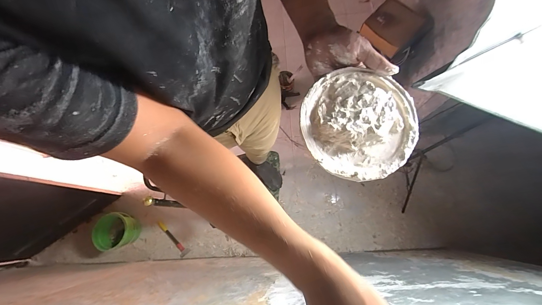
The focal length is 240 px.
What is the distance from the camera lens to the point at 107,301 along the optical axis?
0.860 meters

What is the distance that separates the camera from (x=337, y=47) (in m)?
0.366

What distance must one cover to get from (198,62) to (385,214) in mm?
1879

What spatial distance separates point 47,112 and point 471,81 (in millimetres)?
1036

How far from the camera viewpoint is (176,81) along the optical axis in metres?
0.265

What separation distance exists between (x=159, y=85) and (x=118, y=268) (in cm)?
177.7

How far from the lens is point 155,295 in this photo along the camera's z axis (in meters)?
0.906

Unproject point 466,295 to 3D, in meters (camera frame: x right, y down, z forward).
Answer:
(0.603, 0.440, 0.724)

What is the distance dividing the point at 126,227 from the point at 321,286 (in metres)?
1.932

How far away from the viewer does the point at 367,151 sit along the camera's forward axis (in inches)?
14.43

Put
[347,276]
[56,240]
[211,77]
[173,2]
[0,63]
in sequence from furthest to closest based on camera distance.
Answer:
[56,240], [211,77], [347,276], [173,2], [0,63]

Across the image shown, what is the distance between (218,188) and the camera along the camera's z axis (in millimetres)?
269

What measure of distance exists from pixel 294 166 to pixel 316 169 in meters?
0.292

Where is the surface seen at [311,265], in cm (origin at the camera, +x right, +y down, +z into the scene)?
(4.2, 11.8, 24.5)

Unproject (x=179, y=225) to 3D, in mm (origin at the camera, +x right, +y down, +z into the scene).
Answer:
(-747, 591, 1915)

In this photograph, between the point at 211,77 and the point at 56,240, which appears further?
the point at 56,240

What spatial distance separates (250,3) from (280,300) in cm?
82.0

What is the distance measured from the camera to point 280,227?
0.263 metres

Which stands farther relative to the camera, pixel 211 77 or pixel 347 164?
pixel 347 164

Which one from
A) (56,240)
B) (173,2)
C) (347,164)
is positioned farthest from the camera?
(56,240)

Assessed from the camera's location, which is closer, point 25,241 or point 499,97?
point 499,97

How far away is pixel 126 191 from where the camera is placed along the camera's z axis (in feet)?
6.606

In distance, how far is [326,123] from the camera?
0.354 meters
